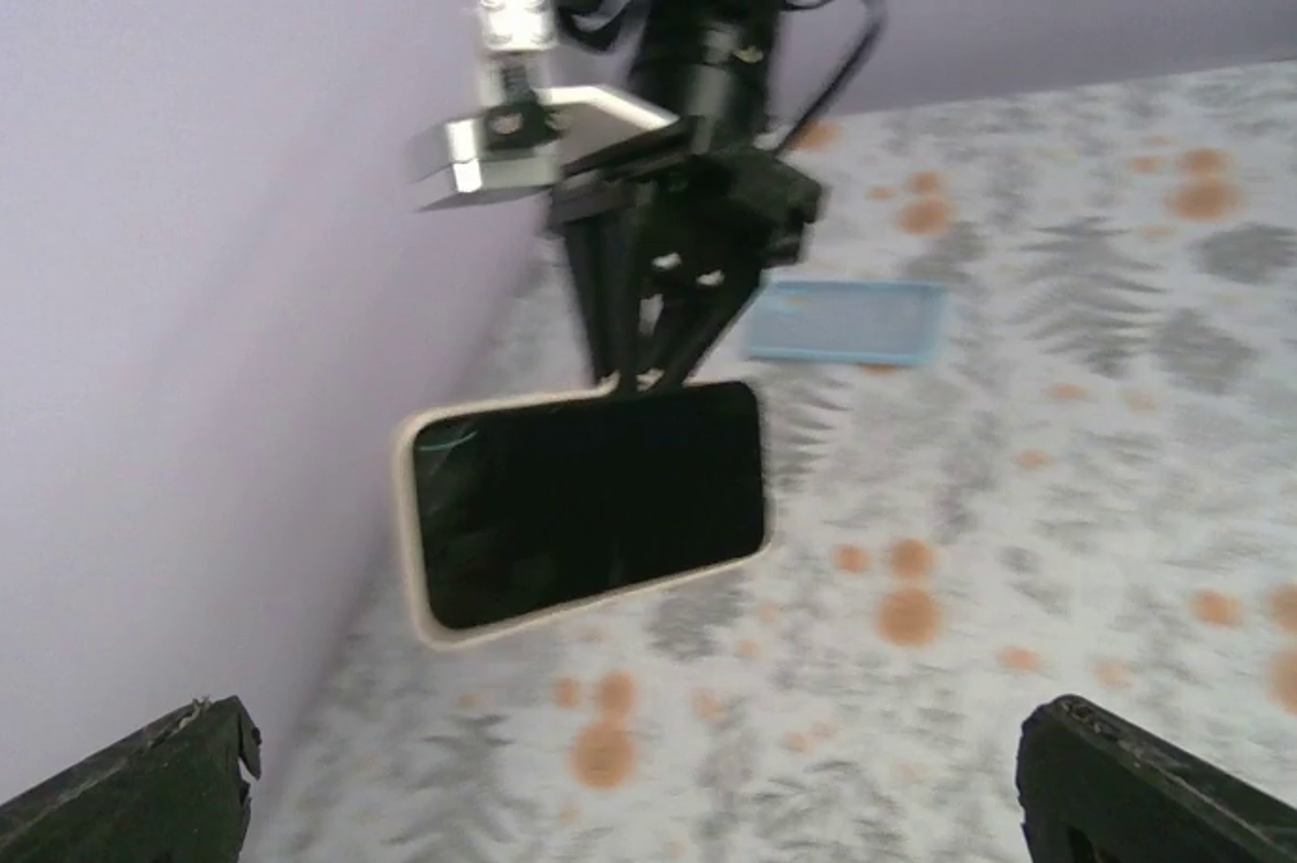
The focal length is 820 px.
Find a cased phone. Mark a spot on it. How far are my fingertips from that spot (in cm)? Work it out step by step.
Where the fingertips would meet: pixel (631, 745), depth ≈ 9.5 cm
Cased phone: pixel (587, 502), depth ≈ 28.2 cm
Forward = object depth - fingertip depth = 28.2 - 9.5 = 18.7 cm
Right of the fingertips ≈ -1.2 cm
Down from the fingertips ≈ -1.7 cm
Distance = √(forward² + right² + down²) = √(18.7² + (-1.2)² + (-1.7)²) = 18.8 cm
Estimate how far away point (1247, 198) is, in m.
0.580
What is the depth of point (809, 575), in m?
0.560
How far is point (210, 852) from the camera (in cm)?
8.6
